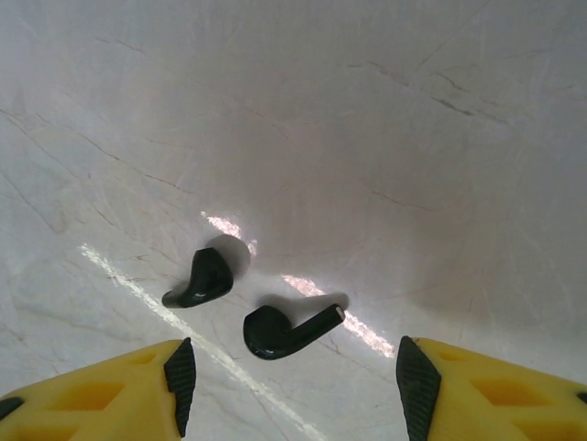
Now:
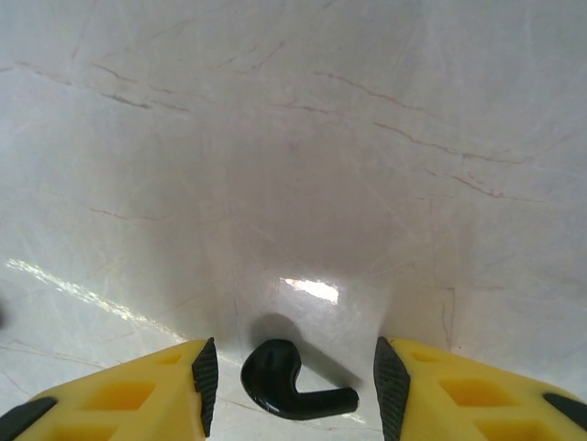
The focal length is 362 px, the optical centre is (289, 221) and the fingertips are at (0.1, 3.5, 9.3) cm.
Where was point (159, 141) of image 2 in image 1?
[465, 144]
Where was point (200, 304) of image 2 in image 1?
[437, 294]
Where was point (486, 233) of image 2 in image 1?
out of view
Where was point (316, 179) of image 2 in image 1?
out of view
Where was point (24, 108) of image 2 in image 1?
[354, 98]
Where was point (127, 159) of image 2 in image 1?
[427, 154]
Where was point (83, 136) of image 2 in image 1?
[396, 128]
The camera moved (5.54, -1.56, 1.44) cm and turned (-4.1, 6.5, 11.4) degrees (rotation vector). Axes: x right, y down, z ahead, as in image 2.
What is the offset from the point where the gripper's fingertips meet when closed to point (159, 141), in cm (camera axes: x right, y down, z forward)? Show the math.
Match in image 1: (465, 144)
Lens distortion: small
With the camera's turn undone = (465, 144) rotated by (4.1, -6.5, -11.4) degrees = (400, 92)
Shift in x = 400 − 159 = 241 px
Pixels from centre = 400 − 289 = 111 px
Depth = (focal length × move right − pixels from centre × move ahead) / shift = (362 × 5.54 − 111 × 1.44) / 241 = (2005.48 − 159.84) / 241 = 1845.64 / 241 = 7.7 cm
Right of the camera = (x − centre x) × depth / focal length = (159 − 289) × 7.7 / 362 = -2.8 cm
Down from the camera = (y − centre y) × depth / focal length = (141 − 221) × 7.7 / 362 = -1.7 cm
Offset = (right, down, depth) − fingertips = (-2.8, -1.7, 7.7) − (0.1, 3.5, 9.3) = (-2.9, -5.2, -1.6) cm
Between the fingers? no
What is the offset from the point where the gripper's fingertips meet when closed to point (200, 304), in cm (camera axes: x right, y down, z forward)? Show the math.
Match in image 1: (437, 294)
Lens distortion: small
With the camera's turn undone = (437, 294) rotated by (4.1, -6.5, -11.4) degrees = (398, 240)
Shift in x = 398 − 200 = 198 px
Pixels from centre = 398 − 289 = 109 px
Depth = (focal length × move right − pixels from centre × move ahead) / shift = (362 × 5.54 − 109 × 1.44) / 198 = (2005.48 − 156.96) / 198 = 1848.52 / 198 = 9.3 cm
Right of the camera = (x − centre x) × depth / focal length = (200 − 289) × 9.3 / 362 = -2.3 cm
Down from the camera = (y − centre y) × depth / focal length = (304 − 221) × 9.3 / 362 = 2.1 cm
Offset = (right, down, depth) − fingertips = (-2.3, 2.1, 9.3) − (0.1, 3.5, 9.3) = (-2.4, -1.4, 0.0) cm
Between the fingers? maybe
